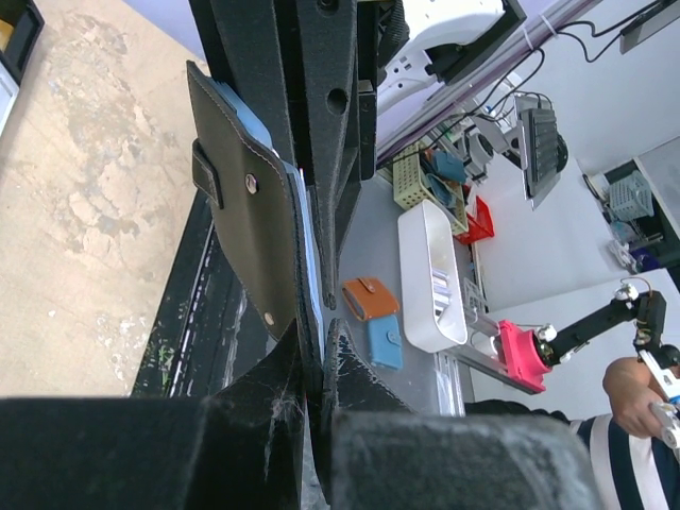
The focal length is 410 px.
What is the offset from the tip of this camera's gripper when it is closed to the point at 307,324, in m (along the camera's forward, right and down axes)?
(-0.047, -0.001, -0.009)

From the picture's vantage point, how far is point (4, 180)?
427 millimetres

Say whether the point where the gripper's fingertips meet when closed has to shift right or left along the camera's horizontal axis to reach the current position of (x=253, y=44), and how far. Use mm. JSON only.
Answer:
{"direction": "left", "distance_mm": 22}

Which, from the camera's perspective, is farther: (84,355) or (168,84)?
(168,84)

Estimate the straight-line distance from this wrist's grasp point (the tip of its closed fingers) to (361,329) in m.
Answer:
0.577

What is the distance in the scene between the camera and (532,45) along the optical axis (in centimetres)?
70.2

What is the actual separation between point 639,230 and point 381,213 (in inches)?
99.29

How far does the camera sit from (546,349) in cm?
100.7

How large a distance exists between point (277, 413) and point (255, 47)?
11.7 centimetres

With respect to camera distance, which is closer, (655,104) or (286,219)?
(286,219)

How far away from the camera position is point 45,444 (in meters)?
0.031

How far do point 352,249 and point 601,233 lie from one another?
242.7 centimetres

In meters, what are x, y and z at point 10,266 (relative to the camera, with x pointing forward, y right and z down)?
(0.398, -0.327, 0.007)

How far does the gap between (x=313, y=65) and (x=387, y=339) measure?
62.9 cm

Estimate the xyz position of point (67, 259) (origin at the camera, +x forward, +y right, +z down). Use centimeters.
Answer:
(43.8, -29.8, 0.1)

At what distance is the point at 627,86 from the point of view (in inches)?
93.99

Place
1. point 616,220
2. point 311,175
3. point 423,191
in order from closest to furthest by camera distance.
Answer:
point 311,175, point 423,191, point 616,220

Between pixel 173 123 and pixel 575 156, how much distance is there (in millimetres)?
2940

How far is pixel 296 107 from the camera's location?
153 millimetres

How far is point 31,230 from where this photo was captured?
1.396 feet

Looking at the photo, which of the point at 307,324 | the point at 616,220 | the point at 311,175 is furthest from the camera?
the point at 616,220

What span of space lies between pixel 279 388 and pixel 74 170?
1.711 feet

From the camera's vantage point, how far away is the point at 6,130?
1.477 ft

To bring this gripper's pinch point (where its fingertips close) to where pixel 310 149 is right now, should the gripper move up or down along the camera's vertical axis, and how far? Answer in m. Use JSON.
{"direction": "up", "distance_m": 0.066}

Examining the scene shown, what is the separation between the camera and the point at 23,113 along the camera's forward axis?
1.546ft

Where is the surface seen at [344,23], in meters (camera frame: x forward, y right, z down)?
(0.135, 0.000, -0.077)

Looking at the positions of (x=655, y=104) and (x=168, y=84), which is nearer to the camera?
(x=168, y=84)
